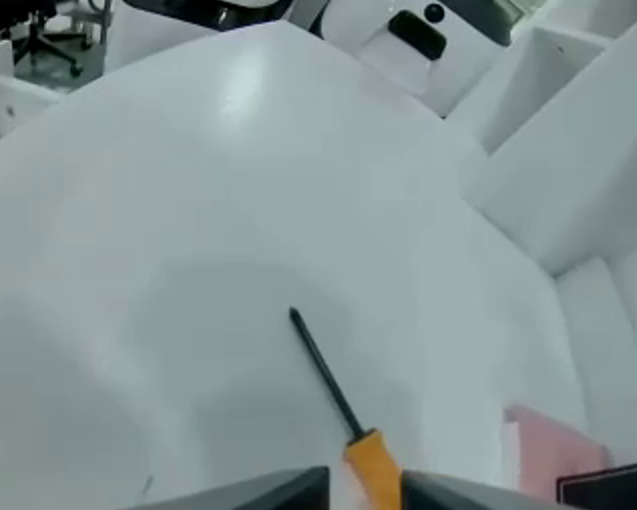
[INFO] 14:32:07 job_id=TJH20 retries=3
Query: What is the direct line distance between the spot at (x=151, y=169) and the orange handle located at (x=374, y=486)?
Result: 8.9 in.
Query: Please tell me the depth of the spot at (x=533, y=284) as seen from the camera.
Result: 13.4 in.
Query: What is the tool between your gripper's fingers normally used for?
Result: Turning screws
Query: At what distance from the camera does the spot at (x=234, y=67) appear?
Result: 12.9 in.
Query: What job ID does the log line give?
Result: The log line gives the job ID as TJH20.
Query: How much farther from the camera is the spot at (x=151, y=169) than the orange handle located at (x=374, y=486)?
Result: 3.3 in.
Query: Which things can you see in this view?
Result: I can see a screwdriver on a white table, my gripper's fingertips, a pink object, white bins or panels, and part of an office chair.
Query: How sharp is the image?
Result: Somewhat soft and blurry
